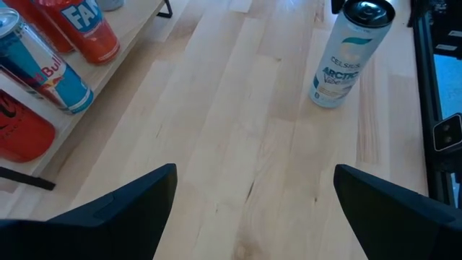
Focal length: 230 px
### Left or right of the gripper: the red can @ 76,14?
left

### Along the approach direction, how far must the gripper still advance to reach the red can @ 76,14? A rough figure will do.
0.24 meters

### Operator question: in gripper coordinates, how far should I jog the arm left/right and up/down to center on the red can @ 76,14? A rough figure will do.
left 0.22 meters, up 0.10 meters

